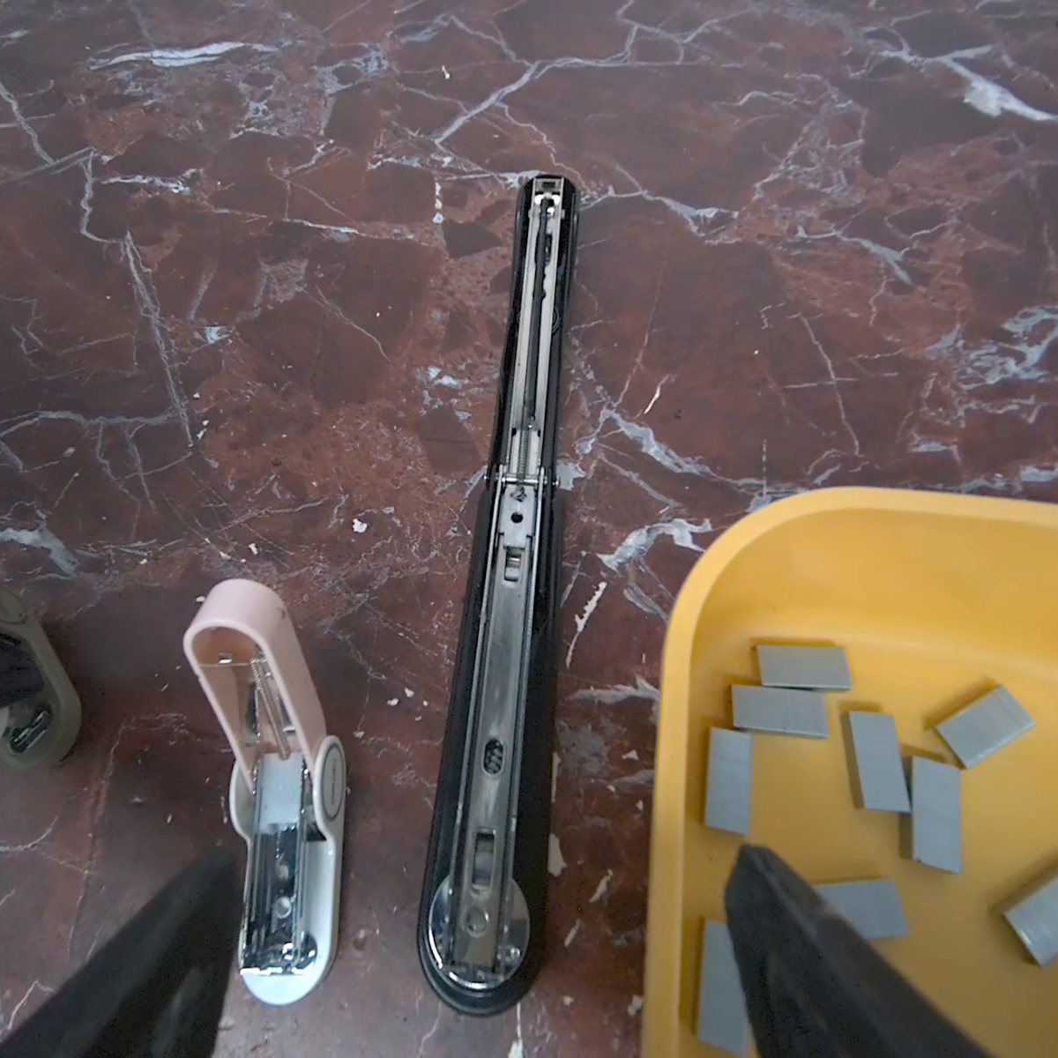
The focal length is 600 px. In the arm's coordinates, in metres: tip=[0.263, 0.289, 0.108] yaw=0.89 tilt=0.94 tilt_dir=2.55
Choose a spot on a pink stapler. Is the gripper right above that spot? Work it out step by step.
Pink stapler: pixel (238, 641)
Where the gripper would land: (504, 865)
Offset right in the image ~ -0.062 m
Offset up in the image ~ 0.049 m
Image right, in the arm's axes = (cos(yaw), sin(yaw)) = (cos(0.89), sin(0.89)) = (0.629, 0.777)
Image up, in the arm's axes = (-sin(yaw), cos(yaw)) = (-0.777, 0.629)
Move = offset right * image right + offset up * image up = -0.062 * (0.629, 0.777) + 0.049 * (-0.777, 0.629) = (-0.077, -0.017) m
New position = tip + move = (0.263, 0.289) + (-0.077, -0.017) = (0.186, 0.272) m
Length of the move = sqrt((-0.077)**2 + (-0.017)**2) = 0.079 m
Lined up (within 0.02 m)? 0.079 >= 0.02, so no
